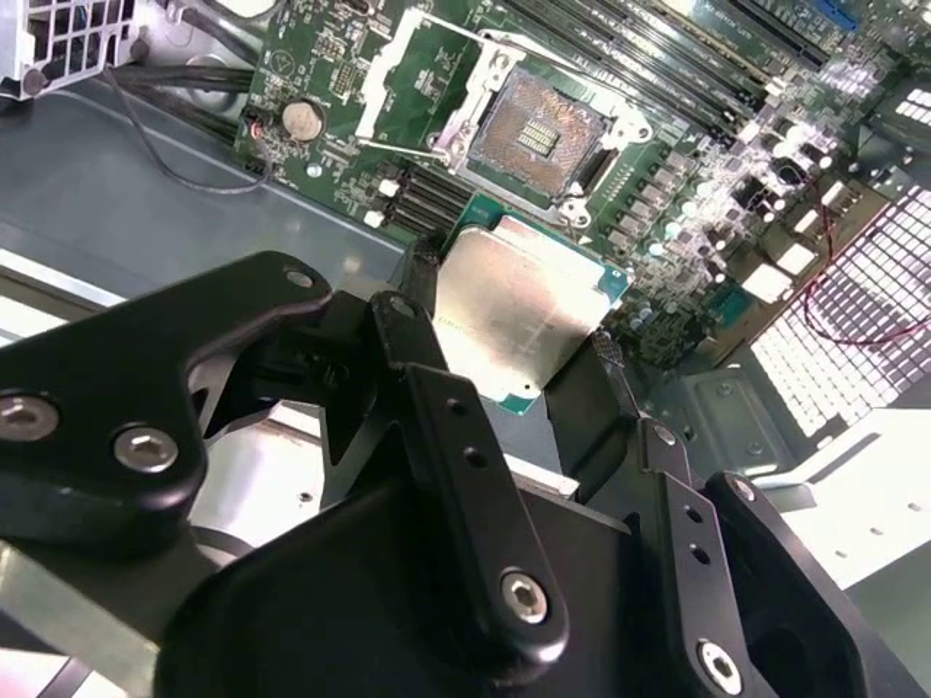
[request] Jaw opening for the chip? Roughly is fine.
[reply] 0.06 m.
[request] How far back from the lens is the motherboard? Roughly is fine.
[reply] 0.30 m.
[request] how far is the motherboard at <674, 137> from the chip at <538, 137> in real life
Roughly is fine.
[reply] 0.07 m.
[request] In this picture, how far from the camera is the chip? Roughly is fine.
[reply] 0.30 m.
